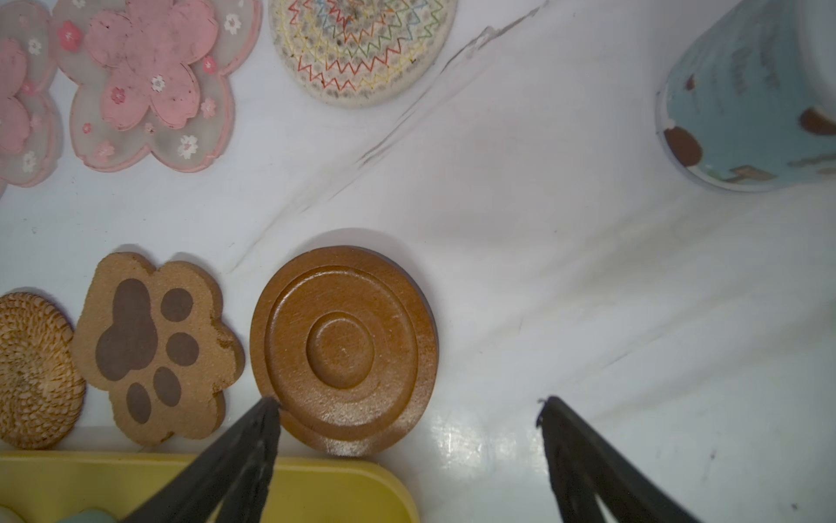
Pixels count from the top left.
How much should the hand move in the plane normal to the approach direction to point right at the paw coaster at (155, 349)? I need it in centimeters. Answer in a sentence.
Aligning the claw with the paw coaster at (155, 349) in gripper coordinates takes 16.0 centimeters to the left and 5.2 centimeters down.
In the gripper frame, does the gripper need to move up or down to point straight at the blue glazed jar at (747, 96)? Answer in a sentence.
In the gripper's frame, pointing straight at the blue glazed jar at (747, 96) requires the gripper to move up.
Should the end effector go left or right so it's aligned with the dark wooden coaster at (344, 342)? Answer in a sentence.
Compared with the jaws, the dark wooden coaster at (344, 342) is off to the left.
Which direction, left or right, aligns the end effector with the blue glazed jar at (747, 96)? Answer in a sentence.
The lateral correction needed for the blue glazed jar at (747, 96) is to the right.
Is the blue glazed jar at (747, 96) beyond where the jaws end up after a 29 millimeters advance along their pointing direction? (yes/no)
Yes
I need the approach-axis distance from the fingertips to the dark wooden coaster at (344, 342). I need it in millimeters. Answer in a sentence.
In the pointing direction, the distance still to close between the jaws and the dark wooden coaster at (344, 342) is 64 millimeters.
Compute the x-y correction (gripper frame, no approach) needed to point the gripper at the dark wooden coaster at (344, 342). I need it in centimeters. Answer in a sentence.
Aligning the claw with the dark wooden coaster at (344, 342) in the end effector's frame takes 3.4 centimeters to the left and 3.2 centimeters down.
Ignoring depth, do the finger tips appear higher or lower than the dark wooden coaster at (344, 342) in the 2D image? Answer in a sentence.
The finger tips are lower in the 2D image.
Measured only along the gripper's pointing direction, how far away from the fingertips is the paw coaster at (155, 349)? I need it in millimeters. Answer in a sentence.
Measured along the approach axis, the fingertips are short of the paw coaster at (155, 349) by 80 millimeters.
